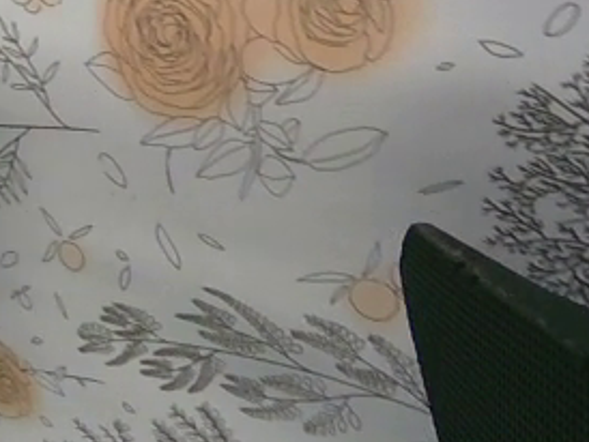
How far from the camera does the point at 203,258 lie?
21.7 centimetres

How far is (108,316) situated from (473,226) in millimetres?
109

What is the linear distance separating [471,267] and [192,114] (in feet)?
0.315

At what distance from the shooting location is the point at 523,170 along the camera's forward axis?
0.573 feet

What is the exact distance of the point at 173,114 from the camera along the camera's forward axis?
0.671ft

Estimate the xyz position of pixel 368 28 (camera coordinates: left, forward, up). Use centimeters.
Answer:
(-1.5, 17.6, 4.0)

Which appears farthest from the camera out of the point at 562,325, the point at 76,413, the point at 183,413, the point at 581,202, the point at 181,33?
the point at 76,413

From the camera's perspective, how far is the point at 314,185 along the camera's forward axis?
19.6cm

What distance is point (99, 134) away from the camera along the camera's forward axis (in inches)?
8.51

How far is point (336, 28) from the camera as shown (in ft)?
0.587

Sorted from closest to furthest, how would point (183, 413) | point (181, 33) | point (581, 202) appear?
point (581, 202)
point (181, 33)
point (183, 413)

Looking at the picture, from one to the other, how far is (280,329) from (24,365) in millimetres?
97

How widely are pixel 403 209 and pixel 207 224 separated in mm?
51

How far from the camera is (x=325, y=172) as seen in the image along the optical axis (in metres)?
0.193

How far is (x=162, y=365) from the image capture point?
9.34 inches

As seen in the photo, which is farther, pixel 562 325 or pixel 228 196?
pixel 228 196

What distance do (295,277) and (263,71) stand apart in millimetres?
51

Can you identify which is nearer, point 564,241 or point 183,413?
point 564,241

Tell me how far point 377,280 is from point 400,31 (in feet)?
0.188

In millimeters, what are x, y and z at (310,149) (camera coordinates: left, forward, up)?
(-3, 193, 16)

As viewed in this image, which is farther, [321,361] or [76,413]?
[76,413]

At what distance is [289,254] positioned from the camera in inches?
8.09

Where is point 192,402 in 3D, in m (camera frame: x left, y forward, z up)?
(0.029, 0.238, -0.050)
